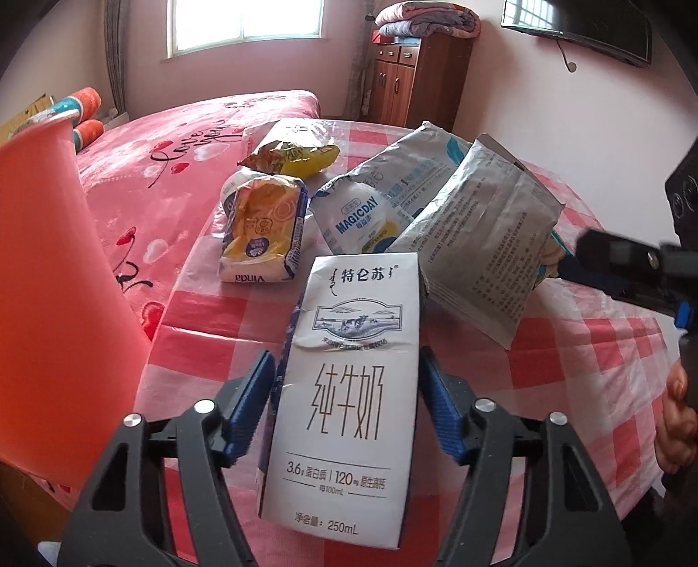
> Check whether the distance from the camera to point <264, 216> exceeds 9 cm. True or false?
True
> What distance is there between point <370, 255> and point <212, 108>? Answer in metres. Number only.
1.299
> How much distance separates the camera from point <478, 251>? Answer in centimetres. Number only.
14.0
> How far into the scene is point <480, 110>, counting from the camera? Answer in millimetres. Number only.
1026
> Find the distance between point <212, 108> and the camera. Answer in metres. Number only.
0.932
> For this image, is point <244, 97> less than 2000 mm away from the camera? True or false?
True
